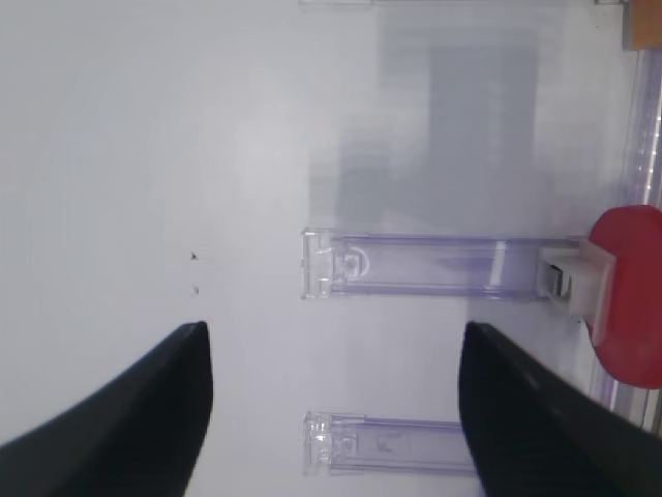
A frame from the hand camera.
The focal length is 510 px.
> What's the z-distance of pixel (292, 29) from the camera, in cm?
25.6 cm
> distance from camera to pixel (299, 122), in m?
0.267 m
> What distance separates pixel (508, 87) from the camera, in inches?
10.0 in
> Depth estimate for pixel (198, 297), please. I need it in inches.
11.6 in
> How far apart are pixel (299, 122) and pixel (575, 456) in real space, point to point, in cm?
22.2 cm
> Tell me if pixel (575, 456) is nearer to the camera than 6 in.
yes
